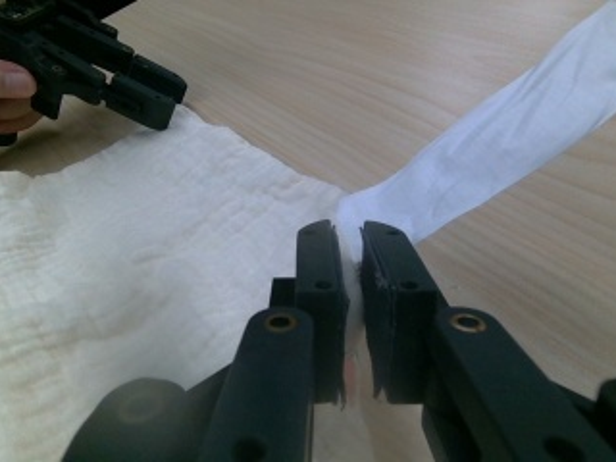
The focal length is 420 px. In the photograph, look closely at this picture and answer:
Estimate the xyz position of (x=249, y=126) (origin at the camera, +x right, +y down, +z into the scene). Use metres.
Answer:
(-0.037, -0.067, 0.266)

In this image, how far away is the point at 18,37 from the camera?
244 millimetres

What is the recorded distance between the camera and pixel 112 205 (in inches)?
9.72

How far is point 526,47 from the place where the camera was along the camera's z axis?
24.8 cm

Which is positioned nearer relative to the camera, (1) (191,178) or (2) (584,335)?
(2) (584,335)

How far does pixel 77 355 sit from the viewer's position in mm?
186

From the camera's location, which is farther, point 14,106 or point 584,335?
point 14,106

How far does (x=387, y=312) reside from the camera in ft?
0.251

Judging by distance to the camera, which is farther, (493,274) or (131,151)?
(131,151)

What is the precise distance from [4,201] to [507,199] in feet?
0.933

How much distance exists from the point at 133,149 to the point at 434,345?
0.868ft

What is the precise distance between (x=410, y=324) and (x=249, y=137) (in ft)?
0.675

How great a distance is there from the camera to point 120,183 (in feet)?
0.847

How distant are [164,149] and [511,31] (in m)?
0.234

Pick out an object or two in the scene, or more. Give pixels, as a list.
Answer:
- white label strip [528, 124]

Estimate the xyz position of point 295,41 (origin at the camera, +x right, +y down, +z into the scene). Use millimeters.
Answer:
(-10, -146, 322)

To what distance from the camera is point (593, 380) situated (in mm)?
132

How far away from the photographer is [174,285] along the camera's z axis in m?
0.198
